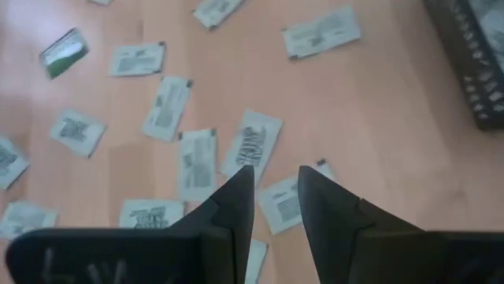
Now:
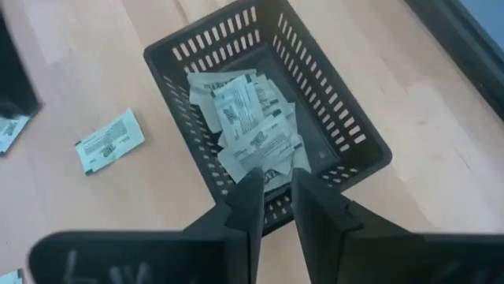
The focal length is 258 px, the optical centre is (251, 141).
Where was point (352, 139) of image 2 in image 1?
out of view
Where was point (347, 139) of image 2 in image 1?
out of view
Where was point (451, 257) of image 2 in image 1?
on the gripper
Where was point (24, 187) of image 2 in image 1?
[228, 59]
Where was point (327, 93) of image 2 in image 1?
out of view
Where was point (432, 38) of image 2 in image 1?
out of view
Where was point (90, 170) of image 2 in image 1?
[295, 56]
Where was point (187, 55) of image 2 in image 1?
out of view
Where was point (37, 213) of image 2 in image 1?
[236, 84]
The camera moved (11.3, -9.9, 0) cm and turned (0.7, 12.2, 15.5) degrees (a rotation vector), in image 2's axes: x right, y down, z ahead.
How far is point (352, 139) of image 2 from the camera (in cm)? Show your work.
In image 1: out of view, so can't triangulate
Depth ≈ 18.6 cm
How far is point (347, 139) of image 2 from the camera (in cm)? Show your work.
In image 1: out of view, so can't triangulate
Depth ≈ 19.2 cm
